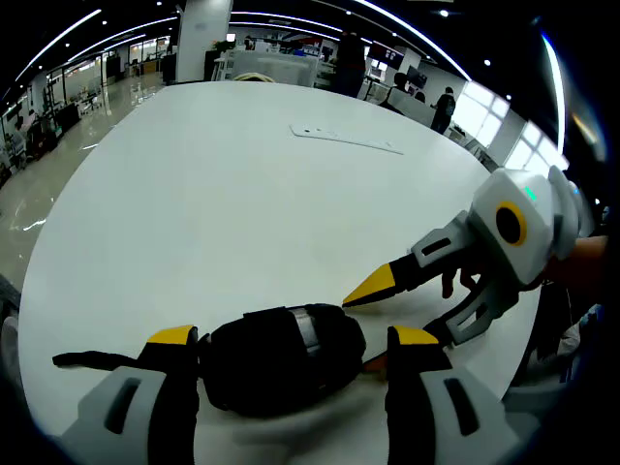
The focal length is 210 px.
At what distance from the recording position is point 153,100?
434 mm

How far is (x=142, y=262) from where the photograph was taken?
0.151 m

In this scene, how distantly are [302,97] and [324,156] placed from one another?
0.447m

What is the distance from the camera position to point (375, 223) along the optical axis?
0.254 meters

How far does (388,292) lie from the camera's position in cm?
14.9

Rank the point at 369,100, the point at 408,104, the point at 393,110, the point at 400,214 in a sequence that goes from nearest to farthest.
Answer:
the point at 400,214, the point at 393,110, the point at 408,104, the point at 369,100

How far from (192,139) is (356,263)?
33.0cm

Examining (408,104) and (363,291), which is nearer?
(363,291)

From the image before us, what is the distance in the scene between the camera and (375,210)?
0.270 metres

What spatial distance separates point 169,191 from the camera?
0.210 meters

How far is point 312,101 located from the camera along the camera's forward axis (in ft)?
1.932

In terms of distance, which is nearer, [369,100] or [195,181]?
[195,181]

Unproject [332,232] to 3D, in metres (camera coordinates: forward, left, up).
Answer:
(0.226, -0.036, 0.004)

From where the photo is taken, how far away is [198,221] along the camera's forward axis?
195 mm

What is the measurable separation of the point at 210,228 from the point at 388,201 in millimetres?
256

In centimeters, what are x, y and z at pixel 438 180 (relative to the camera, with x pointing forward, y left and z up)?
(42.9, -35.9, 14.6)

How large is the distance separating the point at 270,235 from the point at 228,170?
0.407 feet
